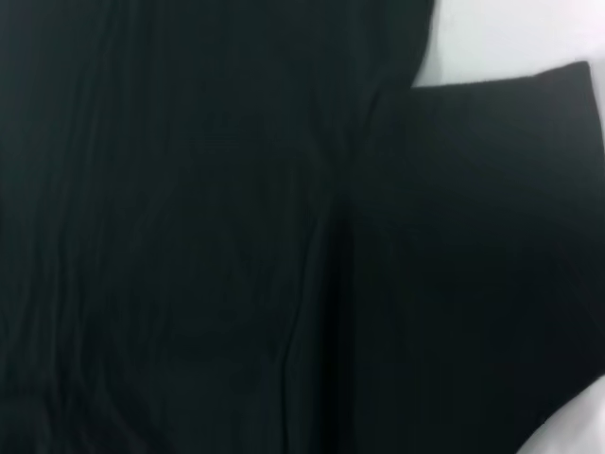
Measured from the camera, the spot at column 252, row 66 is 31.5cm away.
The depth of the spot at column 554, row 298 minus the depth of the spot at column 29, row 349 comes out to -18.7cm.
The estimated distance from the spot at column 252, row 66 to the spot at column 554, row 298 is 19.8cm.
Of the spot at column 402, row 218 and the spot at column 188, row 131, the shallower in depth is the spot at column 402, row 218.
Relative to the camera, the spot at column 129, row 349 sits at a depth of 33.1cm.
